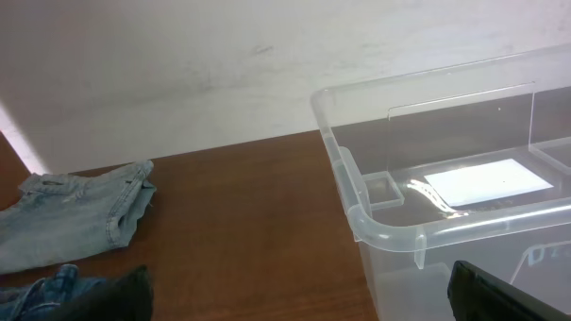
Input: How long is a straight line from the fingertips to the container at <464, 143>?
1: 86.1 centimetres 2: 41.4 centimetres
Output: 2
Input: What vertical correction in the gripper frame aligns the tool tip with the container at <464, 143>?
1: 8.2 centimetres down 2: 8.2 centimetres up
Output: 1
